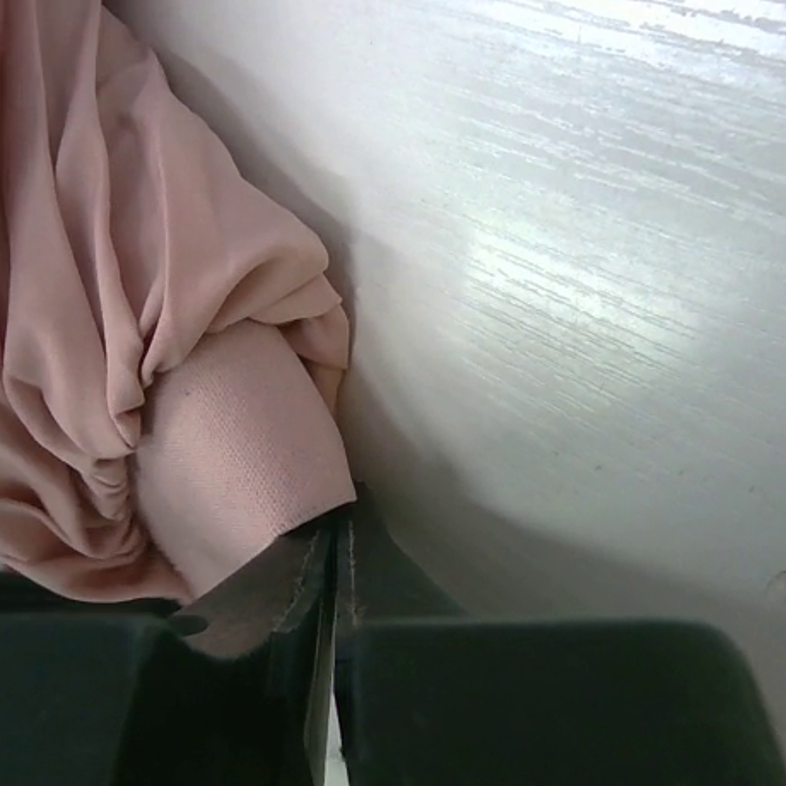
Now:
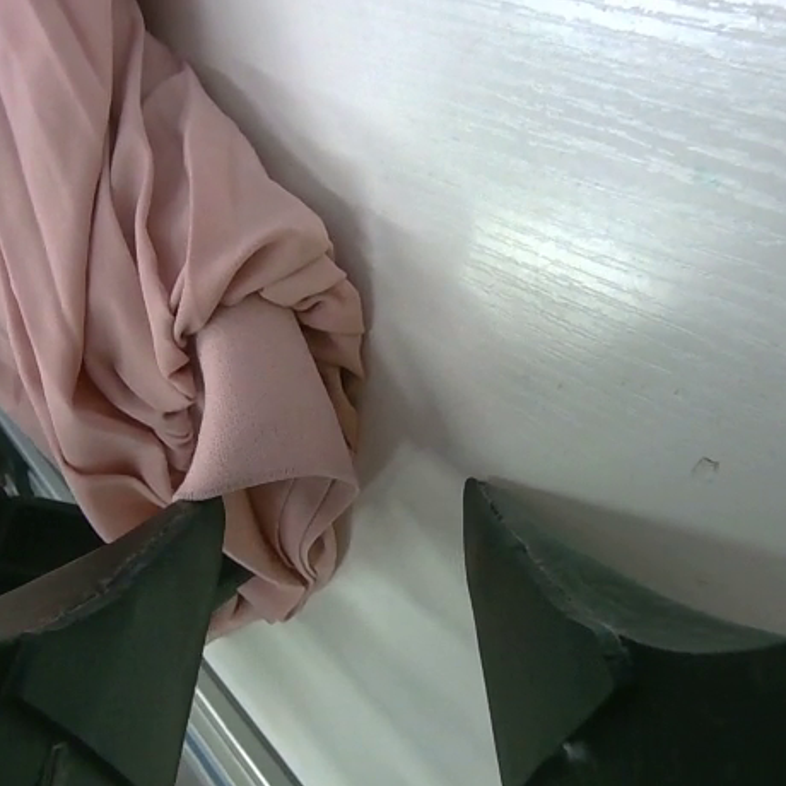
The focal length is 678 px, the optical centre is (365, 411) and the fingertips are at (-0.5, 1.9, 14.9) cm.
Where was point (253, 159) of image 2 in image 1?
[230, 162]
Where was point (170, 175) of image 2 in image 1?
[126, 172]
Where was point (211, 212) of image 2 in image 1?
[190, 221]
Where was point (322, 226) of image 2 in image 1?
[320, 244]
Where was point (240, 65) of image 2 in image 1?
[221, 64]
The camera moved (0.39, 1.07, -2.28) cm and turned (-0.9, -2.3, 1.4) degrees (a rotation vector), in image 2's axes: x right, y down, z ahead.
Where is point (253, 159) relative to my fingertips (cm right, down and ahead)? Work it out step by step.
Match in image 1: (230, 162)
Lens distortion: small
Without the rotation = (230, 162) rotated by (0.9, 2.3, -1.4) degrees = (251, 155)
Shift in y = 155 - 159 = -4 px, too small to triangulate
Depth ≈ 15.6 cm
Right of the camera = (x - centre x) × depth / focal length = (253 - 365) × 15.6 / 678 = -2.6 cm
Down from the camera = (y - centre y) × depth / focal length = (159 - 411) × 15.6 / 678 = -5.8 cm
Offset = (right, down, depth) - fingertips = (-2.6, -5.8, 15.6) - (-0.5, 1.9, 14.9) = (-2.1, -7.7, 0.7) cm
Would closing now pinch that exact spot? no
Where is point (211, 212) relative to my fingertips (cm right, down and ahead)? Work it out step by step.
Match in image 1: (190, 221)
Lens distortion: small
Without the rotation = (190, 221) rotated by (0.9, 2.3, -1.4) degrees = (213, 215)
Shift in y = 215 - 212 = 3 px, too small to triangulate
Depth ≈ 14.0 cm
Right of the camera = (x - centre x) × depth / focal length = (211 - 365) × 14.0 / 678 = -3.2 cm
Down from the camera = (y - centre y) × depth / focal length = (212 - 411) × 14.0 / 678 = -4.1 cm
Offset = (right, down, depth) - fingertips = (-3.2, -4.1, 14.0) - (-0.5, 1.9, 14.9) = (-2.7, -6.0, -0.9) cm
Would closing now pinch that exact spot? no
